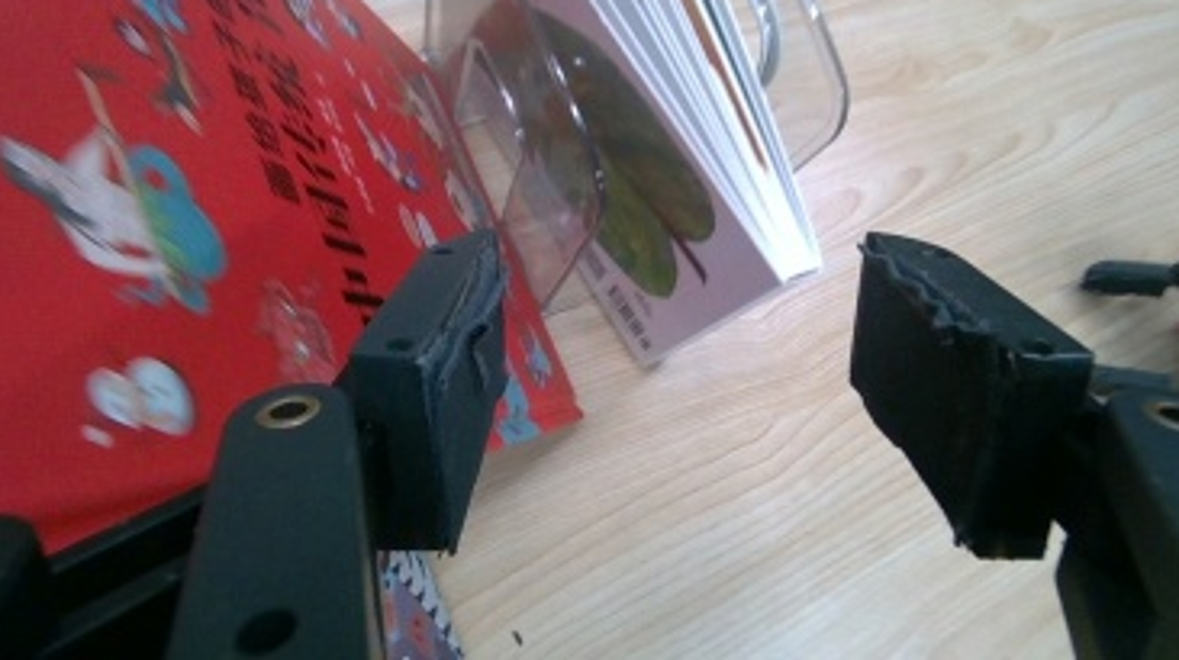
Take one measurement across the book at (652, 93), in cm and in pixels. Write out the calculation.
Physical size ≈ 8.8 cm
Opposite edges: (531, 133), (779, 52)
Size in the image = √((779 - 531)² + (133 - 52)²) = 261 px
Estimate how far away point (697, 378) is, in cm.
32.8
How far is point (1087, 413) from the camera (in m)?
0.073
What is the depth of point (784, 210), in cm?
20.7
